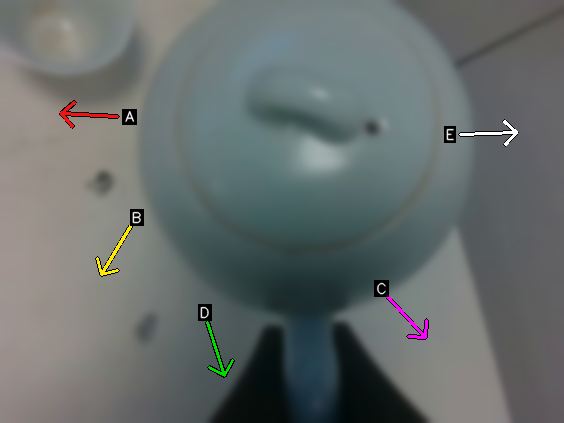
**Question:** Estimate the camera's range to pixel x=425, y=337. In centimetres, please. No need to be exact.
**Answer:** 31 centimeters

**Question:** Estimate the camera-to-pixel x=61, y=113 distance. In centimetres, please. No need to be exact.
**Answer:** 24 centimeters

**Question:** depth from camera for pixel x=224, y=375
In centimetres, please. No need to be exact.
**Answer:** 25 centimeters

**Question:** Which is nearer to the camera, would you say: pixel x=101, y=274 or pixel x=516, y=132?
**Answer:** Pixel x=101, y=274

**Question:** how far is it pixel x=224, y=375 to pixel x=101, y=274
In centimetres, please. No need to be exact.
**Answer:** 7 centimeters

